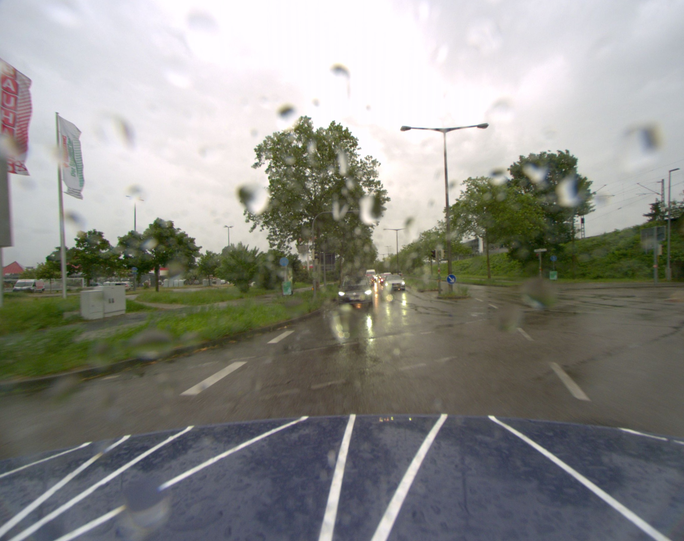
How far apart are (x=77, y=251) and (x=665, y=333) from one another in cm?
4657

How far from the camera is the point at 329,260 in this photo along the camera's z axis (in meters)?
25.5

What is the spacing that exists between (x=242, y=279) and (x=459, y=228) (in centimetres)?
2483

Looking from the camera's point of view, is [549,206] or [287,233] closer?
[287,233]

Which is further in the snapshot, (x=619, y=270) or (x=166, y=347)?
(x=619, y=270)

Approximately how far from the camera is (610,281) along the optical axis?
24437mm

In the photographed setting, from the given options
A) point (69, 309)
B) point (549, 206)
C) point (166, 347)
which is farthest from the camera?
point (549, 206)

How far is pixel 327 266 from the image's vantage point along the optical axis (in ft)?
84.0

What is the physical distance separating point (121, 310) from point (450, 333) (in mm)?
13509

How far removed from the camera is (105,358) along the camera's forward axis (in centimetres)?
544

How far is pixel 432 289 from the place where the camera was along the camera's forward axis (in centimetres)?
2131

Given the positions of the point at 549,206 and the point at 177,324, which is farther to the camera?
the point at 549,206

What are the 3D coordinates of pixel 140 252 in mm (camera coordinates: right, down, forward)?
(-17770, -1564, 24798)

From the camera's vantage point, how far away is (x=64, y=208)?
1785cm

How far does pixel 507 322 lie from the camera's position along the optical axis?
8.63 meters

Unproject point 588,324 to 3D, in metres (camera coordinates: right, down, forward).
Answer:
(7.54, 1.63, 7.87)

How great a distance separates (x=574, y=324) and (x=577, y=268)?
33.0 m

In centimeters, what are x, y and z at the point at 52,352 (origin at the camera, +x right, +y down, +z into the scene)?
(-577, 165, 562)

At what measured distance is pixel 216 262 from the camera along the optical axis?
5568cm

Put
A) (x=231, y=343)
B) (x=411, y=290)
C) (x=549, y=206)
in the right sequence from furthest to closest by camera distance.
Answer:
(x=549, y=206) > (x=411, y=290) > (x=231, y=343)

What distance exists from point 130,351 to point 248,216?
15499 millimetres

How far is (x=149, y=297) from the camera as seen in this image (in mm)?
19792

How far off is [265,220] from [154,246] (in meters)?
9.65
